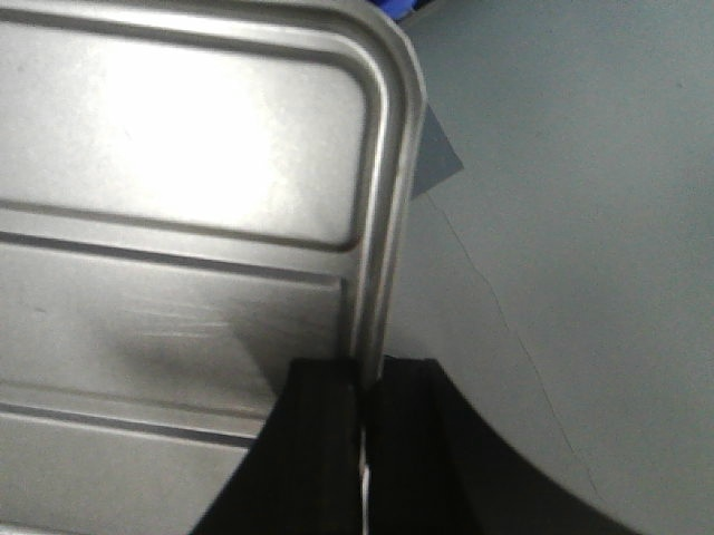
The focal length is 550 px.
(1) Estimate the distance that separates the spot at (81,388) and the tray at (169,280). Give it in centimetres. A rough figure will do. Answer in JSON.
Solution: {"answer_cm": 4}
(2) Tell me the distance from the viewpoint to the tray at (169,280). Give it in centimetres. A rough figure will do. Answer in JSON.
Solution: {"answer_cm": 12}
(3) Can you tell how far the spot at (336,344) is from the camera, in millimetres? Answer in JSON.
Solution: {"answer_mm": 117}
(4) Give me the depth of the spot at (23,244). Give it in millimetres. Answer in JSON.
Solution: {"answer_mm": 117}
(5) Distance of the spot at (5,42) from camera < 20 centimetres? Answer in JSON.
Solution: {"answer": true}
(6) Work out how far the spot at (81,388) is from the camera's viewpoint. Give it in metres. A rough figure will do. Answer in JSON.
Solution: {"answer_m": 0.13}
